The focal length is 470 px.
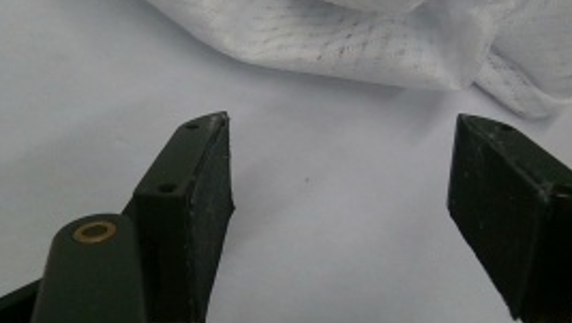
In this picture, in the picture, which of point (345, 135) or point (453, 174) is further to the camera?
point (345, 135)

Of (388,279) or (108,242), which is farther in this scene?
(388,279)

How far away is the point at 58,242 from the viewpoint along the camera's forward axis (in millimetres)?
68

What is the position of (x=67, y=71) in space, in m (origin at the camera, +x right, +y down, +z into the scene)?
(-0.063, -0.026, 0.135)

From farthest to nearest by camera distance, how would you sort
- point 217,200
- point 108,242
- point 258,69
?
point 258,69 > point 217,200 > point 108,242

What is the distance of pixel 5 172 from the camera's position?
0.121m

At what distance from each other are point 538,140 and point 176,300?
0.539 ft

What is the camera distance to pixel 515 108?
0.597 feet

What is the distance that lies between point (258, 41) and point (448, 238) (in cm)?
9.1

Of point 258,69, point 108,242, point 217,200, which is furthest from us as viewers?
point 258,69

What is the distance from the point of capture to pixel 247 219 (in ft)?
0.450

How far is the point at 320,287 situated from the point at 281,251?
15 mm

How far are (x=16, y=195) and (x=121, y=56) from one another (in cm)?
4.9

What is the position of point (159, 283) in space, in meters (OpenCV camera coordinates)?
(-0.020, 0.020, 0.076)

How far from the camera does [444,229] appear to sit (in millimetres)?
156

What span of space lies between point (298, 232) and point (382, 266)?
2.9 cm

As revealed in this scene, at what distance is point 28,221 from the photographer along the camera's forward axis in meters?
0.119

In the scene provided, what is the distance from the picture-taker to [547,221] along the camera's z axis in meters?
0.071

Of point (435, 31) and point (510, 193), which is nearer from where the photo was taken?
point (510, 193)

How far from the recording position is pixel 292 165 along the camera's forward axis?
0.147 metres

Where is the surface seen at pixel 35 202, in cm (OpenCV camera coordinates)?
(-6.4, 1.0, 12.1)

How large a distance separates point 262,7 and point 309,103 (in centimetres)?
3.7

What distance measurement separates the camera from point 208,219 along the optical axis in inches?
3.35
